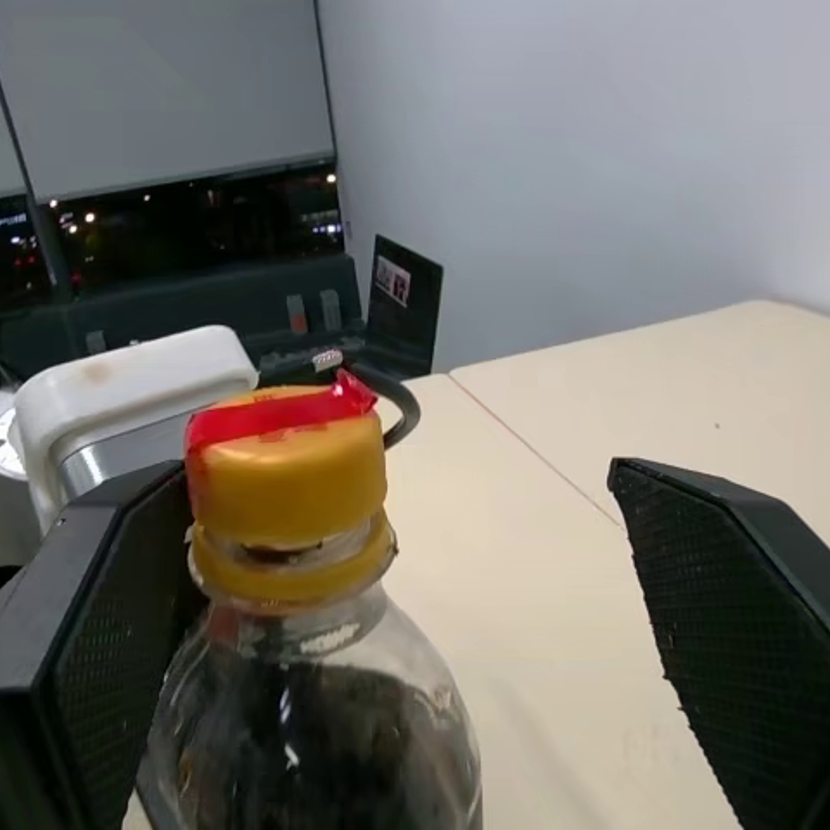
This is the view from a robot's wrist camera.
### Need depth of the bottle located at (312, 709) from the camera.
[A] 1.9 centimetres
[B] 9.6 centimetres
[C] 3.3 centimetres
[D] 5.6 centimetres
[B]

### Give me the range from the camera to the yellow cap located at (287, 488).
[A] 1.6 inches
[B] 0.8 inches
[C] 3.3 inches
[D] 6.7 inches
[C]

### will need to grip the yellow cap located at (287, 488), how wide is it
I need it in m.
0.014 metres.

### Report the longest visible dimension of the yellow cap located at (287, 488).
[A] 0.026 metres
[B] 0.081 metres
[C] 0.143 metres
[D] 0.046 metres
[A]

